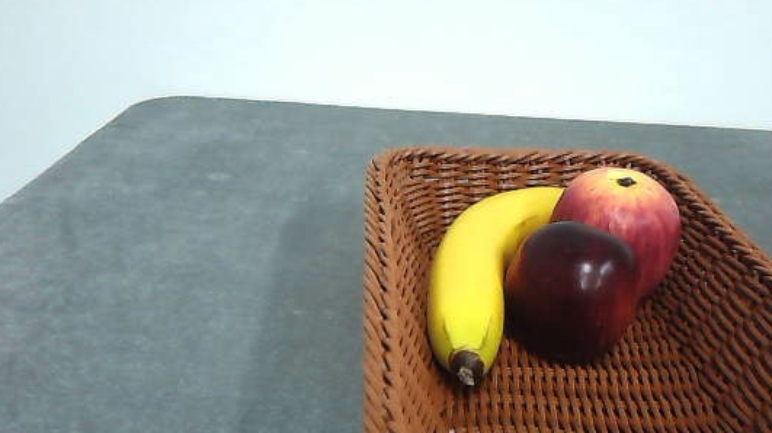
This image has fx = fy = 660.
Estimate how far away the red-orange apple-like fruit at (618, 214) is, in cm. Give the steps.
True size ≈ 6.7 cm
Opposite edges: (579, 176), (670, 264)
Apparent size = √((670 - 579)² + (264 - 176)²) = 127 px
Distance = focal length · true size / apparent size = 660 · 6.7 / 127 = 34.8 cm
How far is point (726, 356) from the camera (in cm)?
30.9
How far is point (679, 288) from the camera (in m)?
0.359
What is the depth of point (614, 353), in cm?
33.7
